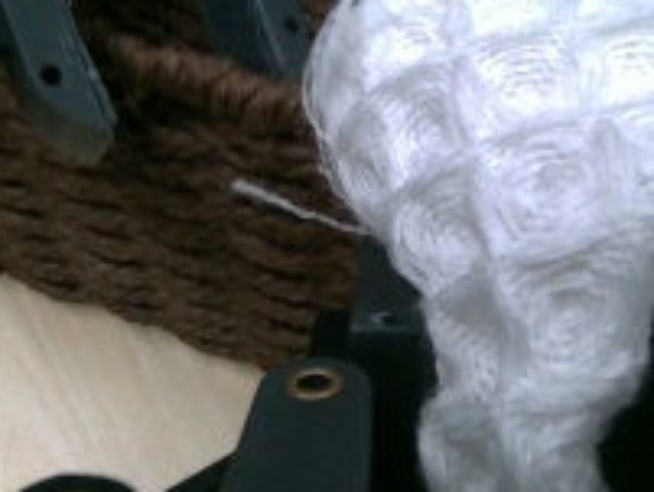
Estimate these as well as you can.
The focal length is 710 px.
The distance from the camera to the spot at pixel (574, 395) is 6.5 cm.
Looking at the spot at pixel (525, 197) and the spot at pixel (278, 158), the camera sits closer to the spot at pixel (525, 197).
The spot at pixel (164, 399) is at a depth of 22.0 cm.
